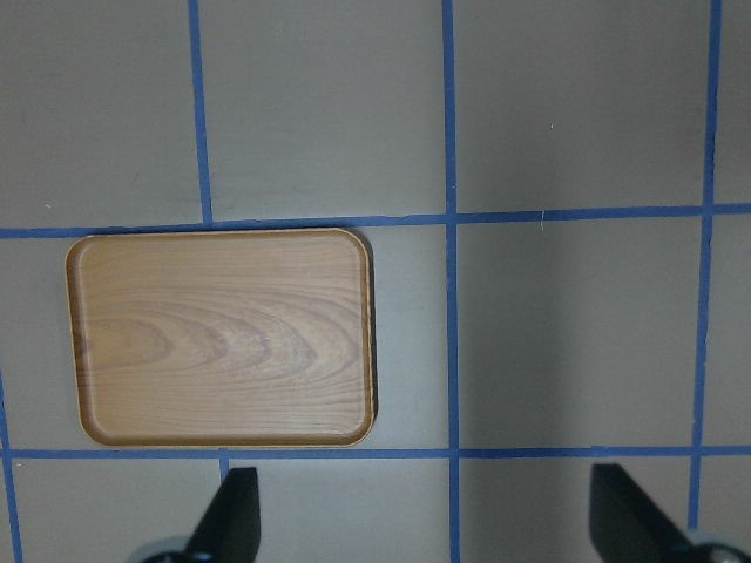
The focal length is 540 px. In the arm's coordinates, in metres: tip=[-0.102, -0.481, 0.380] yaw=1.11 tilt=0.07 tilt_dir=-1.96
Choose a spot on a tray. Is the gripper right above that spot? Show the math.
Tray: at (217, 339)
Spot straight below the gripper: (417, 298)
Gap right in the picture ≈ -0.204 m
Gap up in the picture ≈ -0.042 m
Picture right, in the arm's axes = (cos(yaw), sin(yaw)) = (cos(1.11), sin(1.11)) = (0.445, 0.896)
Picture up, in the arm's axes = (-sin(yaw), cos(yaw)) = (-0.896, 0.445)
Move = gap right * picture right + gap up * picture up = -0.204 * (0.445, 0.896) + (-0.042) * (-0.896, 0.445) = (-0.053, -0.201) m
Target = tip + move = (-0.102, -0.481) + (-0.053, -0.201) = (-0.155, -0.682) m
Length of the move = sqrt((-0.053)^2 + (-0.201)^2) = 0.208 m
Lined up (within 0.02 m)? 0.208 >= 0.02, so no
